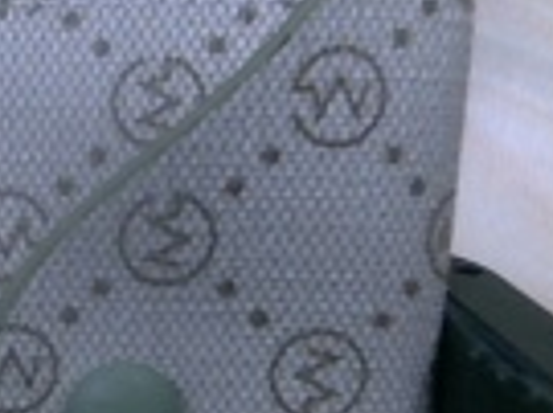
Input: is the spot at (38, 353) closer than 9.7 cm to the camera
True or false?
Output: True.
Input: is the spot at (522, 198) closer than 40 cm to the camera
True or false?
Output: True.
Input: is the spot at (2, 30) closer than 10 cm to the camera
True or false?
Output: True.
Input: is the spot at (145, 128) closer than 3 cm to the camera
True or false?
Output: False.
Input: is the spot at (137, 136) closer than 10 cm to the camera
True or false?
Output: True.
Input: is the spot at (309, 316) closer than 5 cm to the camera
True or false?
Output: False.
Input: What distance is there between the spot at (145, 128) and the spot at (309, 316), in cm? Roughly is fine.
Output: 2
